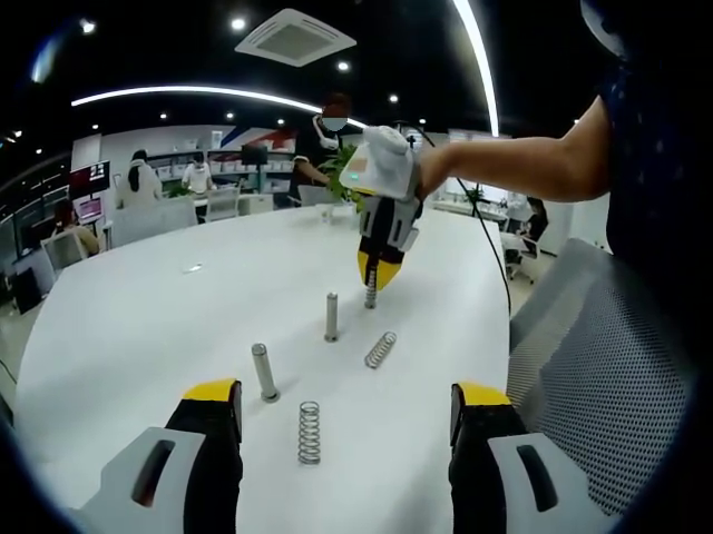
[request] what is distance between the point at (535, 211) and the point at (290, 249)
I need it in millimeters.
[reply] 4065 millimeters.
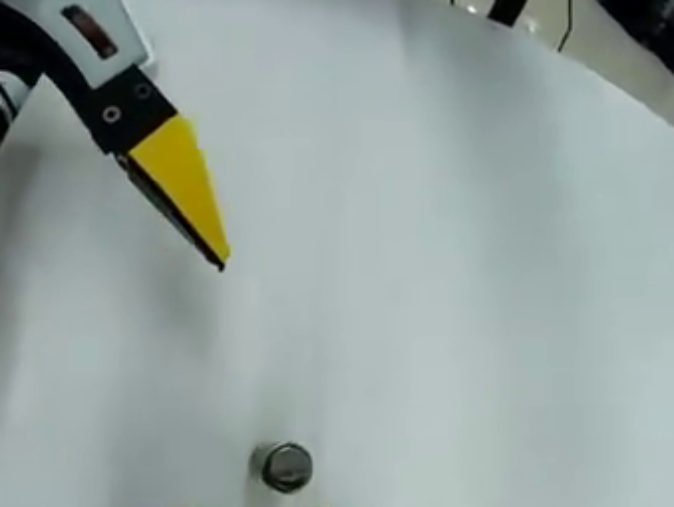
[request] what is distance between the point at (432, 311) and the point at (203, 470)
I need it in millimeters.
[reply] 130 millimeters.
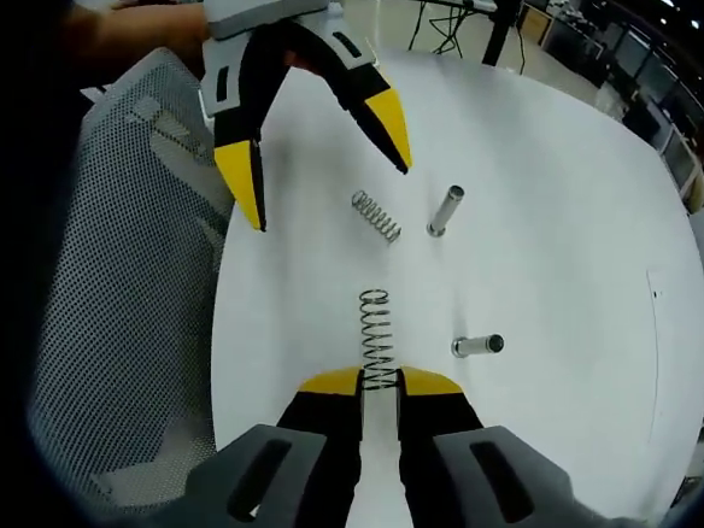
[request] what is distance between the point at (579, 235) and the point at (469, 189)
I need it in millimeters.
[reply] 158 millimeters.
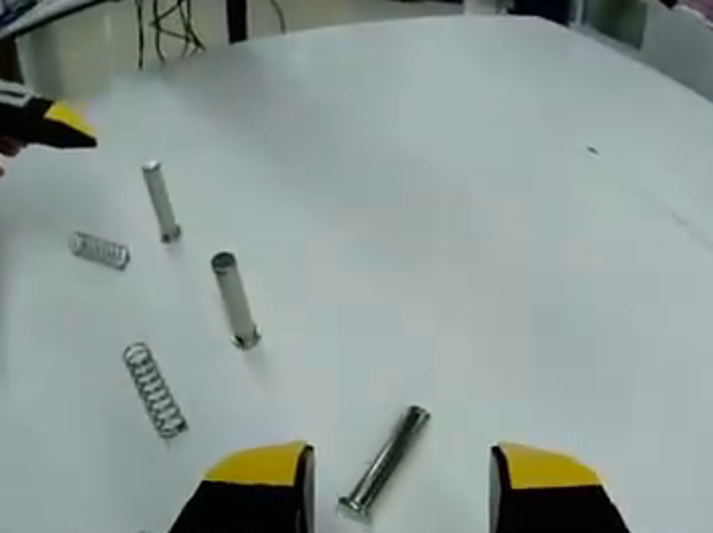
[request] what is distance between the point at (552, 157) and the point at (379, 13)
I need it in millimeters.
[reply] 4046 millimeters.
